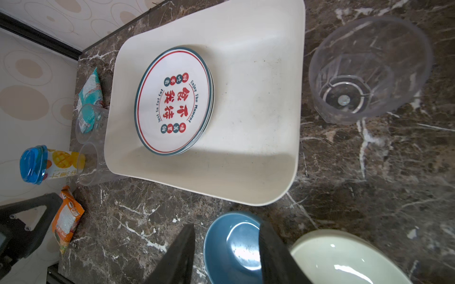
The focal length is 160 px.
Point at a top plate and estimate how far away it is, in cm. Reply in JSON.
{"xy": [174, 96], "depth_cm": 32.7}
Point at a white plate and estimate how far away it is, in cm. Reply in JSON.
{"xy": [334, 256], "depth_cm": 16.1}
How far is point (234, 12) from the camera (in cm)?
23.4
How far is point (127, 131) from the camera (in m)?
0.356
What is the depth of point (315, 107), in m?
0.232
